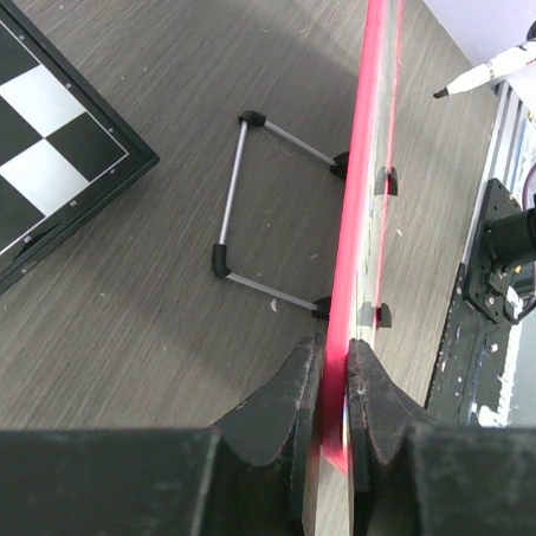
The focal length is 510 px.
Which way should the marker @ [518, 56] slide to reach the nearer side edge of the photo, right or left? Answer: right
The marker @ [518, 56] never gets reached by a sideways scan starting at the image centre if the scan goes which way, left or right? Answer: left
